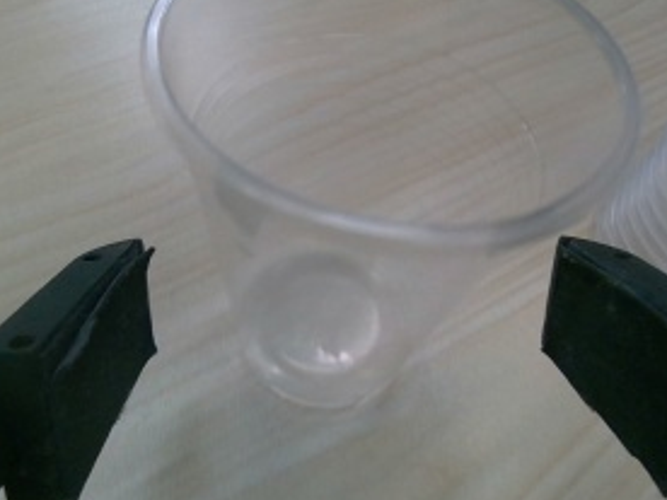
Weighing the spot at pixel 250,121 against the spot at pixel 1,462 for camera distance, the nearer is the spot at pixel 1,462.
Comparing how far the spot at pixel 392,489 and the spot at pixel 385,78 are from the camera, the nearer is the spot at pixel 392,489.
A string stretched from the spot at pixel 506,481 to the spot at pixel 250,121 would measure 14.2 centimeters.
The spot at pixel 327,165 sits 18.7 centimeters from the camera.
